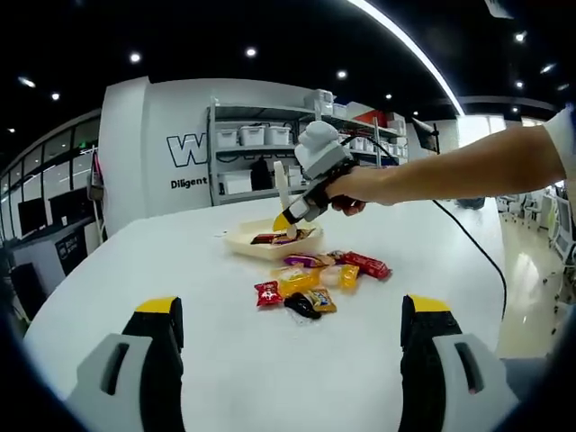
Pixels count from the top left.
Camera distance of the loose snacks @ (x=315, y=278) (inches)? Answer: 9.7
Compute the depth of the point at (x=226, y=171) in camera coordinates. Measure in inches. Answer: 103.3
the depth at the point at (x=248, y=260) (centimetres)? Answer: 34.0
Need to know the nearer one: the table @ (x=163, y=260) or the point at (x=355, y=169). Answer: point at (x=355, y=169)
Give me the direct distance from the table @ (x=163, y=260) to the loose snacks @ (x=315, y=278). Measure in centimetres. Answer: 32.1
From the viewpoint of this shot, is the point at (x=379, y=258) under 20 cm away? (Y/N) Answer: N.
